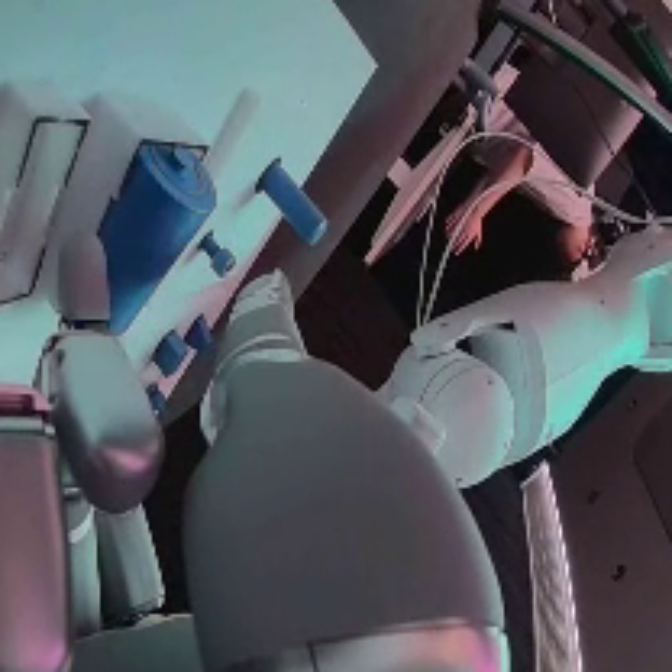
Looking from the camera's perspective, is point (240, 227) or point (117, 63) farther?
point (240, 227)

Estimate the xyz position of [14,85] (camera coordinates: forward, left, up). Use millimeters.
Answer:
(79, 73, 52)

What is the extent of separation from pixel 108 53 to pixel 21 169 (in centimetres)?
3.8

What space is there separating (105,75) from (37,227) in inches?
1.63

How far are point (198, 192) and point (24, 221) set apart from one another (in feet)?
0.18

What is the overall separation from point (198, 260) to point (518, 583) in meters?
2.69

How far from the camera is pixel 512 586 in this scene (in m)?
2.31

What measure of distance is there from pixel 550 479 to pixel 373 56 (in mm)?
3341

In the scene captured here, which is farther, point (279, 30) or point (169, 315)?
point (169, 315)

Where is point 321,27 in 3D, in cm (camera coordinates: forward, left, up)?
(20.3, -0.1, 12.2)

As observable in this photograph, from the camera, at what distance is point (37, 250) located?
107mm

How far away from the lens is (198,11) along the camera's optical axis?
123mm

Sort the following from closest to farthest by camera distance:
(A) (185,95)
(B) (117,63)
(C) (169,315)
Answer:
(B) (117,63)
(A) (185,95)
(C) (169,315)

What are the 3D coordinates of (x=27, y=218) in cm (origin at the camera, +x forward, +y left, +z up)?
(9.6, 8.2, 2.8)

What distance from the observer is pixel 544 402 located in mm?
358

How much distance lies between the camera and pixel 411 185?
1.71 m

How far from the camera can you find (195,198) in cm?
12.9

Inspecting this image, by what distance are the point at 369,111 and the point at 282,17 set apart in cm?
22.3

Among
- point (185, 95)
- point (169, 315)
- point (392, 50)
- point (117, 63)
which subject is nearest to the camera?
point (117, 63)

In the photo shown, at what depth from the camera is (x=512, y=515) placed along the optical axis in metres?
2.76

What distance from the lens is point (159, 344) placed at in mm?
278

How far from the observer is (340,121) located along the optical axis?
32.1cm

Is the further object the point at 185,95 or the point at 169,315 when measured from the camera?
the point at 169,315
